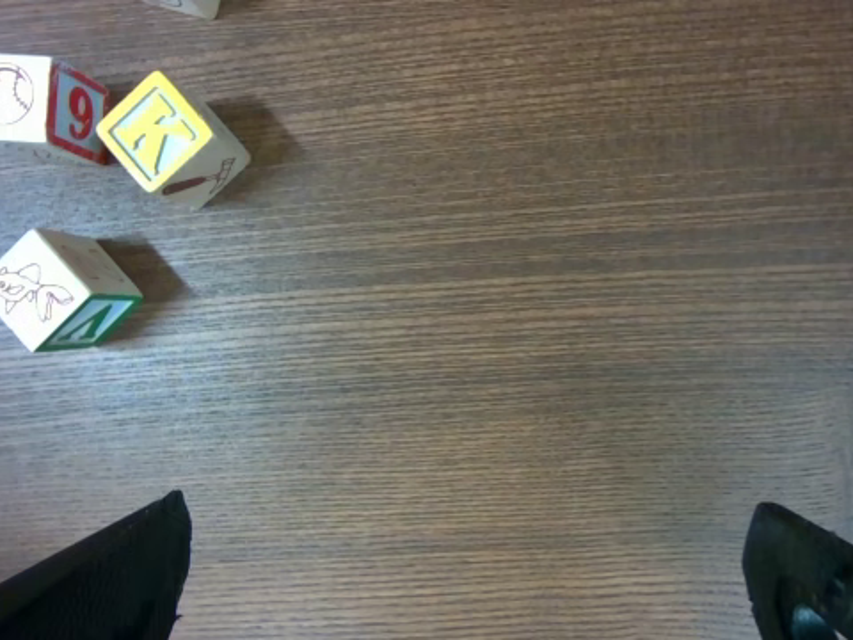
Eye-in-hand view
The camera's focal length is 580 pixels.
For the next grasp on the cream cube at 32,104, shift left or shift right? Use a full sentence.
The lateral correction needed for the cream cube at 32,104 is to the left.
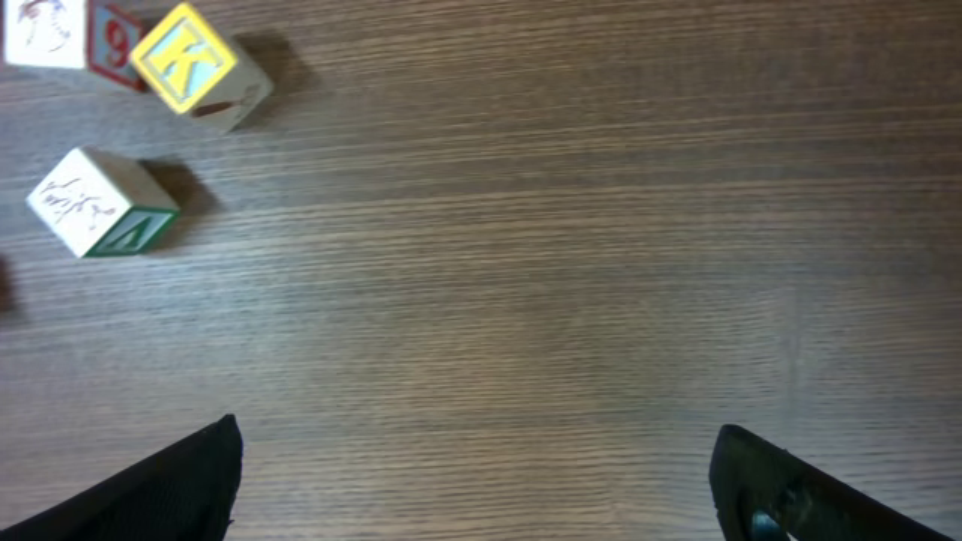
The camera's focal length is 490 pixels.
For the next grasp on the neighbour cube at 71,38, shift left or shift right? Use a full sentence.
The lateral correction needed for the neighbour cube at 71,38 is to the left.
